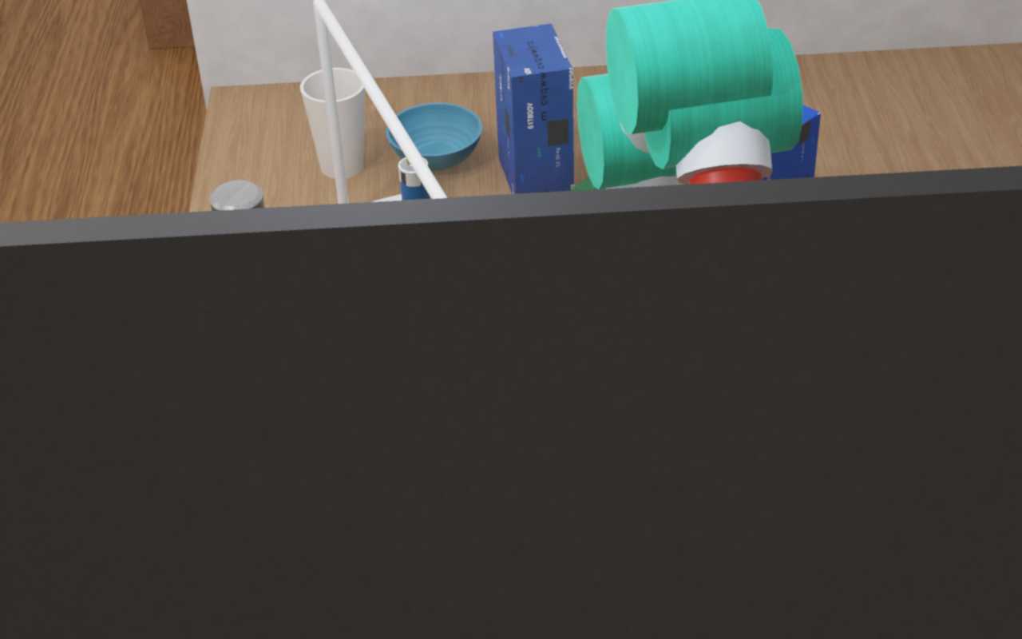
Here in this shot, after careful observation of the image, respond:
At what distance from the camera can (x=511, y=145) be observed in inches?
70.61

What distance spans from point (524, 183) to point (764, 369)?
0.960 m

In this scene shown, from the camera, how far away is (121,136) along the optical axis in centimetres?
363.1

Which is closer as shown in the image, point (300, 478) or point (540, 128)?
point (300, 478)

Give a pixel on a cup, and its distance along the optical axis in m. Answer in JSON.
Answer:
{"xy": [347, 119], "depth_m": 1.826}

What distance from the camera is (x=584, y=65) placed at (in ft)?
6.736

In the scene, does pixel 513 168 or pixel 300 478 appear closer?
pixel 300 478

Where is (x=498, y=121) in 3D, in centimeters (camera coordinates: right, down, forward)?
(-1.4, -22.5, 185.5)

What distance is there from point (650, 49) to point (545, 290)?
573 millimetres

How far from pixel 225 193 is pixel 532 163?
351mm

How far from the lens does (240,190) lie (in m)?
1.637

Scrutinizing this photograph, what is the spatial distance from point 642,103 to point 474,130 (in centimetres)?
55.7

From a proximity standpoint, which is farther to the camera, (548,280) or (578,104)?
(578,104)

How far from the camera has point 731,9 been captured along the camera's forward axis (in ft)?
4.516

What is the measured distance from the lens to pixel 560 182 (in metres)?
1.819

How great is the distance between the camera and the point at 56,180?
3.505 meters

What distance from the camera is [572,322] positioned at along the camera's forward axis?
0.846 metres

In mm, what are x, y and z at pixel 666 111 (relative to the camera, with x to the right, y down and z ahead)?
(131, -176, 1379)
